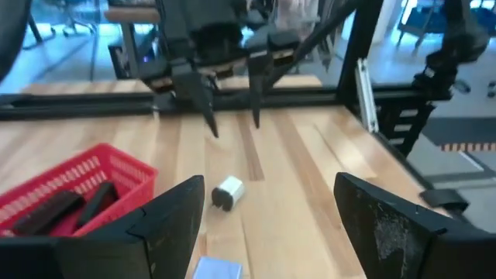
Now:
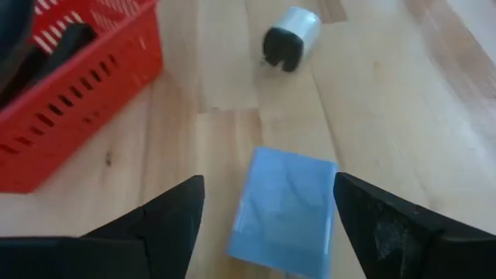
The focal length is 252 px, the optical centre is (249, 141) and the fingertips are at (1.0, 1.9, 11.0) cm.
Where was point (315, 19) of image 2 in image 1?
[241, 183]
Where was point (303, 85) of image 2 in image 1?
[233, 220]
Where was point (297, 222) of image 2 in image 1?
out of view
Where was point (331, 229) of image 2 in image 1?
out of view
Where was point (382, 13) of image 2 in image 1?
[284, 177]
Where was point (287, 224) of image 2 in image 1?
out of view
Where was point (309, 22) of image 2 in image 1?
[238, 184]
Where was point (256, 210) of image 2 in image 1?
out of view
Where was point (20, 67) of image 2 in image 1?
[69, 207]
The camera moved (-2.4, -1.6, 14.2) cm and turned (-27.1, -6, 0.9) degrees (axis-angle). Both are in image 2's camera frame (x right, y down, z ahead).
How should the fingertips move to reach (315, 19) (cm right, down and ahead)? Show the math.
In image 1: (241, 183)
Lens distortion: small
Corrected for the turn = (241, 183) rotated by (27.1, 6, -0.9) degrees = (268, 61)
Disparity in x = 268 - 315 = -47 px
Pixels from centre = 268 - 249 = 19 px
Depth = (focal length * move right - pixels from centre * move ahead) / disparity = (252 * (-2.4) - 19 * 14.2) / (-47) = (-604.8 - 269.8) / (-47) = -874.6 / (-47) = 18.6 cm
Right of the camera = (x - centre x) * depth / focal length = (315 - 249) * 18.6 / 252 = 4.9 cm
Down from the camera = (y - centre y) * depth / focal length = (19 - 141) * 18.6 / 252 = -9.0 cm
From the fingertips = (right, down, depth) - fingertips = (4.9, -9.0, 18.6) - (1.0, 1.9, 11.0) = (3.9, -10.9, 7.6) cm
Would closing now pinch that exact spot? no
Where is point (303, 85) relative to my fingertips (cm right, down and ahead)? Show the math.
In image 1: (233, 220)
Lens distortion: small
Corrected for the turn = (233, 220) rotated by (27.1, 6, -0.9) degrees = (260, 98)
Disparity in x = 260 - 303 = -43 px
Pixels from centre = 260 - 249 = 11 px
Depth = (focal length * move right - pixels from centre * move ahead) / disparity = (252 * (-2.4) - 11 * 14.2) / (-43) = (-604.8 - 156.2) / (-43) = -761 / (-43) = 17.7 cm
Right of the camera = (x - centre x) * depth / focal length = (303 - 249) * 17.7 / 252 = 3.8 cm
Down from the camera = (y - centre y) * depth / focal length = (85 - 141) * 17.7 / 252 = -3.9 cm
From the fingertips = (right, down, depth) - fingertips = (3.8, -3.9, 17.7) - (1.0, 1.9, 11.0) = (2.8, -5.8, 6.7) cm
Would closing now pinch that exact spot? no
